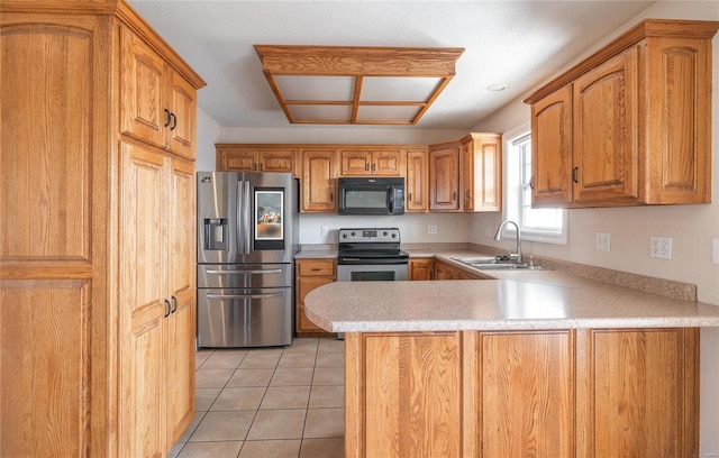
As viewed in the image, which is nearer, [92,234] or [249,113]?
[92,234]

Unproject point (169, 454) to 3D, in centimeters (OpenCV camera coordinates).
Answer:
(-105, 124, 193)

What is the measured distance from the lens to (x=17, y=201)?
1.33 metres

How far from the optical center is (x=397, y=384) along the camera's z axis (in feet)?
4.53

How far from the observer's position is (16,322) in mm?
1327

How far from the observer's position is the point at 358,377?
53.7 inches

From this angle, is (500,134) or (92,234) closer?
(92,234)

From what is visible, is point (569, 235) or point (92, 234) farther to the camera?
point (569, 235)

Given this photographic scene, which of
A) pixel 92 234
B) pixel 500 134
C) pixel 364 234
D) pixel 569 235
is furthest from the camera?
pixel 364 234

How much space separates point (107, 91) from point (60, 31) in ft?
0.93

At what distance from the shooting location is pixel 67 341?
4.42 feet

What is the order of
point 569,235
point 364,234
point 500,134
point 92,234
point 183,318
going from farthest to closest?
1. point 364,234
2. point 500,134
3. point 569,235
4. point 183,318
5. point 92,234

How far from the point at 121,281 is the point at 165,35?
1654 mm

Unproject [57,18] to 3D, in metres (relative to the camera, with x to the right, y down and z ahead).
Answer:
(-1.13, -0.79, 1.32)

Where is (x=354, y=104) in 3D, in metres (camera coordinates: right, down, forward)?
(-0.04, -1.08, 3.05)

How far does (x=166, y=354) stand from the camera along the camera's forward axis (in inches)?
69.6

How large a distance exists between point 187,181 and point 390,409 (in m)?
1.62

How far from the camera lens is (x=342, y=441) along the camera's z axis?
6.66 ft

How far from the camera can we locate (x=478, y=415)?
140 centimetres

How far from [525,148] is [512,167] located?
0.73ft

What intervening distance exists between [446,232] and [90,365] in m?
3.84

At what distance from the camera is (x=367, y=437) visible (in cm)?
137

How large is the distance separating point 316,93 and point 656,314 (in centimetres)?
252
